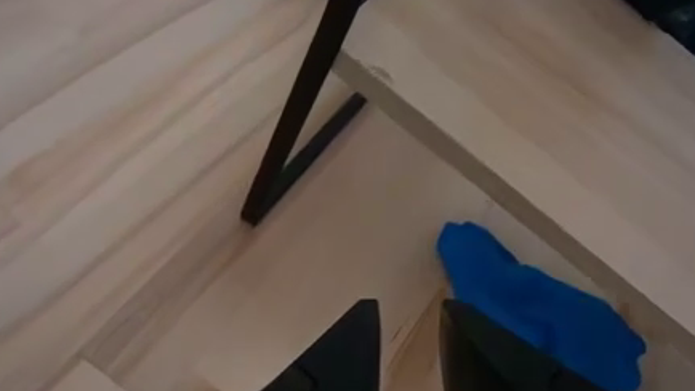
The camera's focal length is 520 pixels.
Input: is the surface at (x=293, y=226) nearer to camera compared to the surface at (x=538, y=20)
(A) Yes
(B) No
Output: (B)
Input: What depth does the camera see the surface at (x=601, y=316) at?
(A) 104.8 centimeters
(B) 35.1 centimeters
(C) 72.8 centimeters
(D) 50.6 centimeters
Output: (B)
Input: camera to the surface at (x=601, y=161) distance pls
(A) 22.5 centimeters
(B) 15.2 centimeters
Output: (A)
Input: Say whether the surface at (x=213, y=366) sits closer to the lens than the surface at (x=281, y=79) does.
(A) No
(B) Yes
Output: (B)
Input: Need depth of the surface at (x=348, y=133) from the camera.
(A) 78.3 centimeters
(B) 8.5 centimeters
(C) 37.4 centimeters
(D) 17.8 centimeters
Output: (C)
